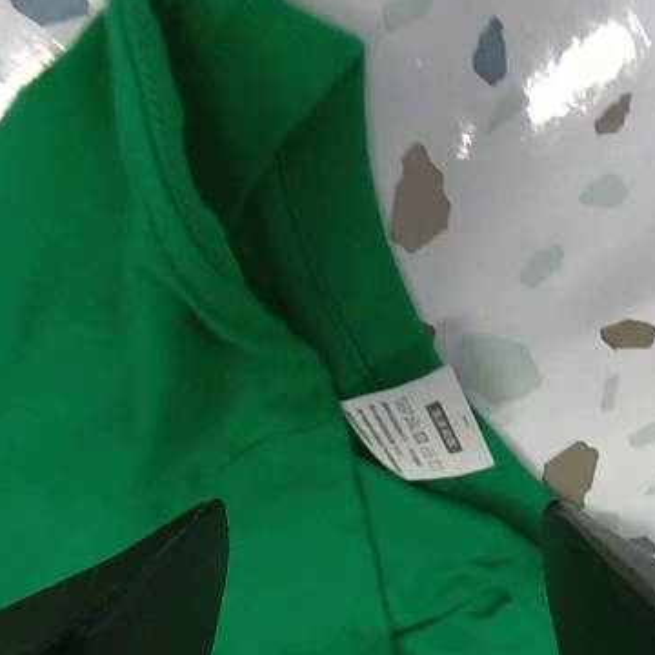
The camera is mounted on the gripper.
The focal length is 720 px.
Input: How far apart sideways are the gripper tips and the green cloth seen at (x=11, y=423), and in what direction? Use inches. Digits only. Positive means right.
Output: -3.5
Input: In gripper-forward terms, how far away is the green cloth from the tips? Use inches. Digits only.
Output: 1.2
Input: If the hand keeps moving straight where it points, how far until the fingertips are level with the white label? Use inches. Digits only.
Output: 1.5
